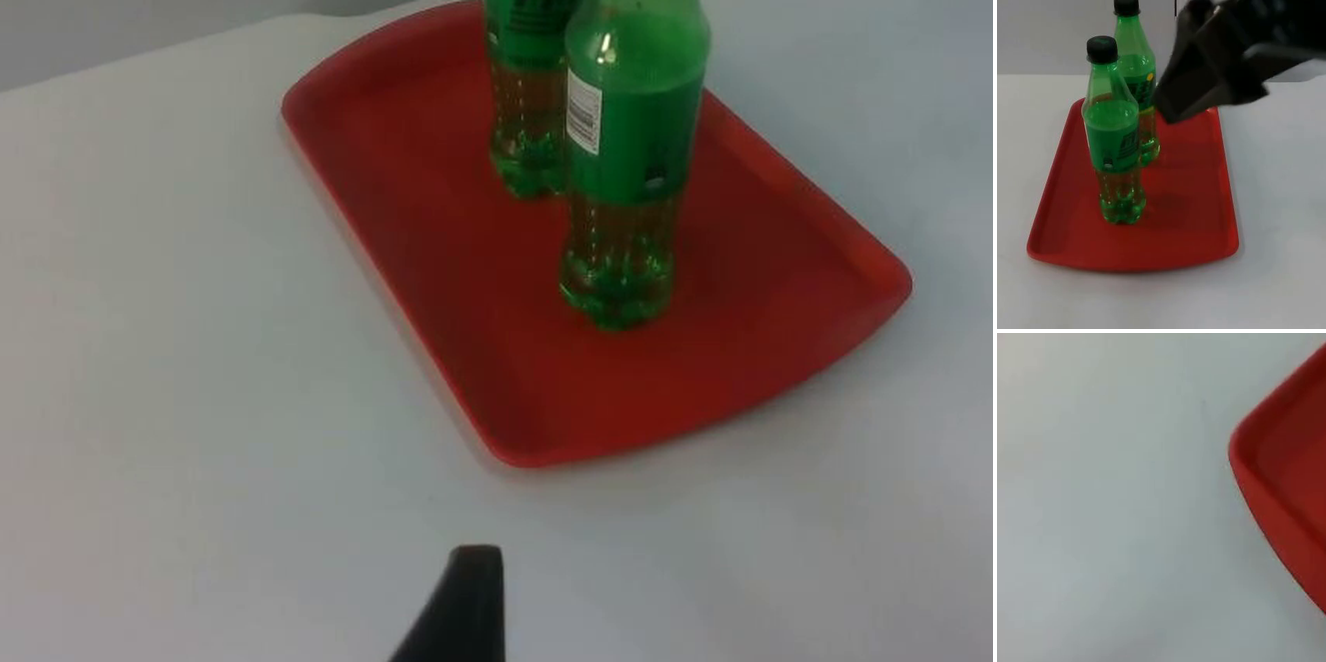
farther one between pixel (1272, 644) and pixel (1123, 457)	pixel (1123, 457)
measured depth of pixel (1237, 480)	422mm
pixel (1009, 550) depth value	462mm
